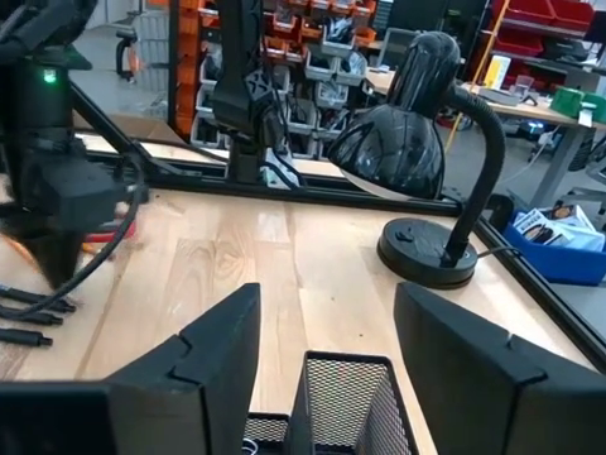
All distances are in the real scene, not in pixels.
Input: What's the as-the-crow-flies distance from point 451,314 to point 94,298?
Output: 37.7 cm.
Input: What's the as-the-crow-flies distance from point 456,154 to point 503,214?
Output: 293.8 cm.
Input: What's the as-the-crow-flies distance from point 291,350 to point 380,384?
Output: 14.1 cm.
Input: Estimate depth: point 451,314.
Output: 8.5 cm.
Input: Which of point 380,384 and point 61,187 is at the front, depth-wise?
Output: Point 380,384.
Input: What distance is point 291,350 from the camera at?
Output: 37.2 cm.
